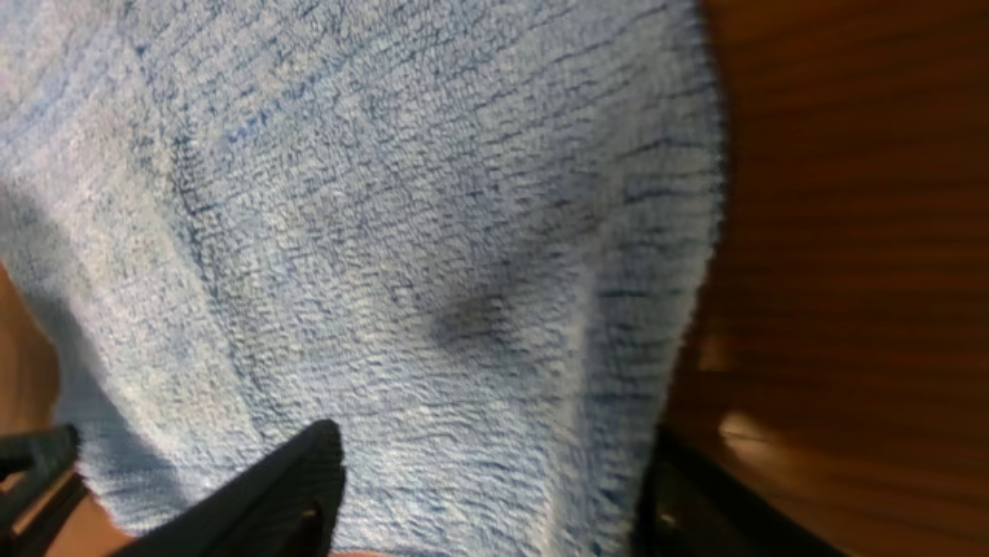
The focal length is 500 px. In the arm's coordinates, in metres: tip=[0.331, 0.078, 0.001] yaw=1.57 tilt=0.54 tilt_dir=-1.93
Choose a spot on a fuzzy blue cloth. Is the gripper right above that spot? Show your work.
Fuzzy blue cloth: pixel (362, 203)
Where the gripper would land: (519, 428)
Error right in the image: about -0.041 m
Error up in the image: about 0.045 m
Image right, in the arm's axes = (cos(yaw), sin(yaw)) = (cos(1.57), sin(1.57)) = (0.001, 1.000)
Image up, in the arm's axes = (-sin(yaw), cos(yaw)) = (-1.000, 0.001)
Move = error right * image right + error up * image up = -0.041 * (0.001, 1.000) + 0.045 * (-1.000, 0.001) = (-0.045, -0.041) m
New position = tip + move = (0.331, 0.078) + (-0.045, -0.041) = (0.286, 0.037) m
Distance to move = sqrt((-0.045)^2 + (-0.041)^2) = 0.061 m
Lined up (within 0.02 m)? 0.061 >= 0.02, so no
